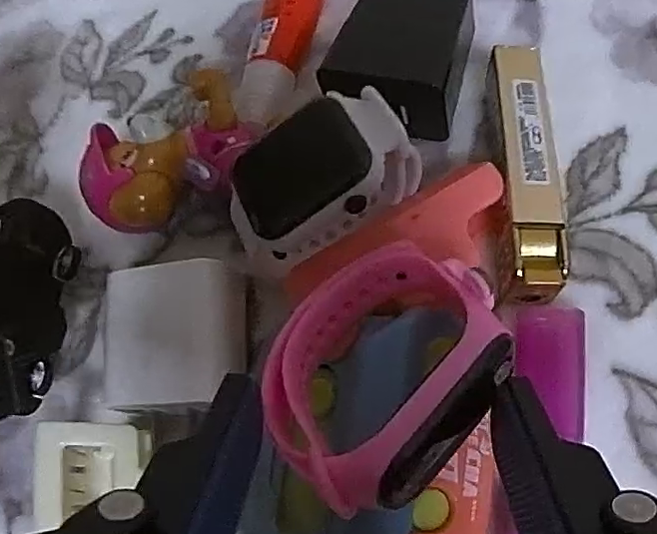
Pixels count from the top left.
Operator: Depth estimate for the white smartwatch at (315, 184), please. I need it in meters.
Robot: 0.153 meters
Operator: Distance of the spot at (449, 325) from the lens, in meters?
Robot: 0.144 meters
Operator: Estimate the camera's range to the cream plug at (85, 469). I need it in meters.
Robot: 0.164 meters
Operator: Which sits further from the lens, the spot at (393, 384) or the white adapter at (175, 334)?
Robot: the white adapter at (175, 334)
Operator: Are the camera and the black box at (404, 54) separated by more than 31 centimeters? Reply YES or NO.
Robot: NO
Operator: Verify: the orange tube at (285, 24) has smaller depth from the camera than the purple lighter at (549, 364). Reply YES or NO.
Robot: NO
